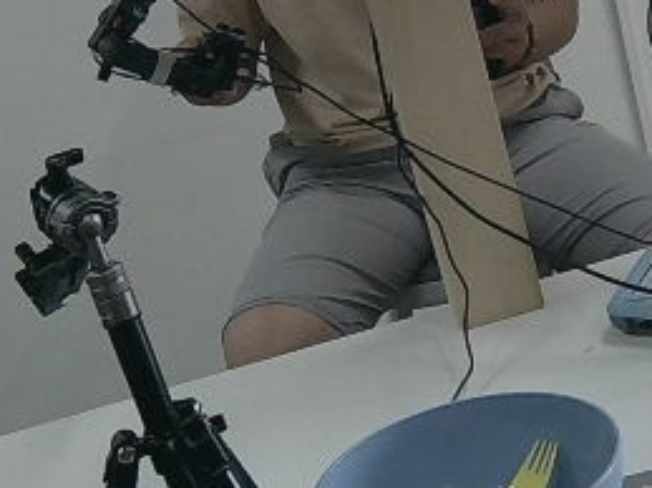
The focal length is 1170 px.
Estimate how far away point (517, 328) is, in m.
1.178
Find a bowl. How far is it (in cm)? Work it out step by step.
Pixel: (434, 469)
Edges: (326, 470), (620, 454)
Apparent span = sqrt((620 - 326)^2 + (470 - 454)^2) = 294 px
Actual span: about 19.0 cm
Depth = focal length * actual span / apparent span = 1170 * 19.0 / 294 = 75.6 cm
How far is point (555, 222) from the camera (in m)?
1.454
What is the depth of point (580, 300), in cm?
120.3
